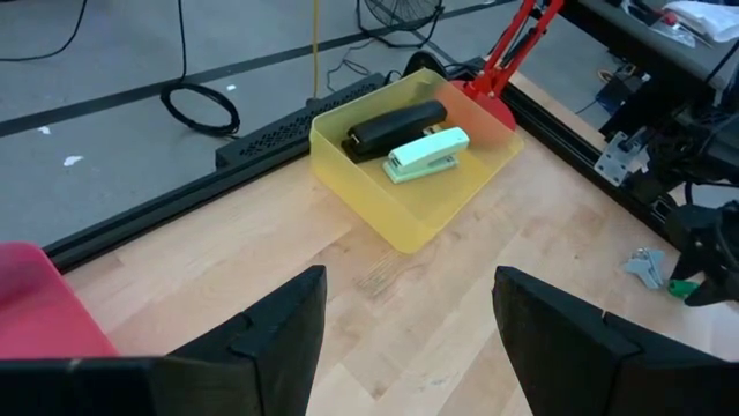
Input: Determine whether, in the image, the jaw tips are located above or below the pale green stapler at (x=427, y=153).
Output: below
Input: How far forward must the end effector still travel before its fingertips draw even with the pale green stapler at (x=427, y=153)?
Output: about 38.4 centimetres
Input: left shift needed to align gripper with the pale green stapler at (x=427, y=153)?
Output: no
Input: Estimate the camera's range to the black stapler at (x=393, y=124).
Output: about 48.9 centimetres
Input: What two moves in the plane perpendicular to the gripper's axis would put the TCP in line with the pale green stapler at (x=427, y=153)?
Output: right 6.0 centimetres, down 3.8 centimetres
